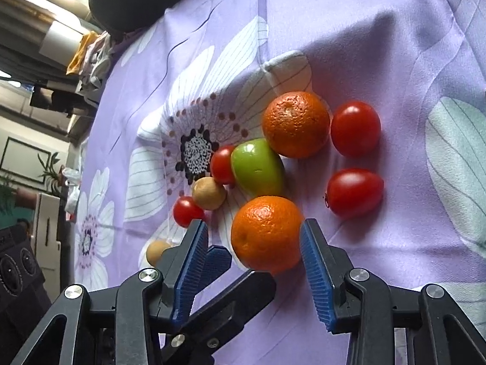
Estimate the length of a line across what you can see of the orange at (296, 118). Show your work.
Physical size ≈ 4.0 cm
Endpoints: (296, 91), (296, 158)
Size in pixels = 158 - 91 = 67 px
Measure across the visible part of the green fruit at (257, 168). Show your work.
Physical size ≈ 3.3 cm
Endpoints: (233, 172), (282, 165)
Size in pixels = √((282 - 233)² + (172 - 165)²) = 49 px
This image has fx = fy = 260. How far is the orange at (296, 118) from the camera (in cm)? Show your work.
Depth = focal length · physical size / size in pixels = 260 · 4.0 / 67 = 15.5 cm
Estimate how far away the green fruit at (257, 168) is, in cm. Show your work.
Depth = focal length · physical size / size in pixels = 260 · 3.3 / 49 = 17.5 cm
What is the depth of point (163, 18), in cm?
45.3
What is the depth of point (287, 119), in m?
0.149
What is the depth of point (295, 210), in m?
0.136
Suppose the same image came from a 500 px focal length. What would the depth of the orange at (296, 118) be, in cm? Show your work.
Depth = focal length · physical size / size in pixels = 500 · 4.0 / 67 = 29.9 cm
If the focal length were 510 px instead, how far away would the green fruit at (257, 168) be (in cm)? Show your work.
Depth = focal length · physical size / size in pixels = 510 · 3.3 / 49 = 34.3 cm
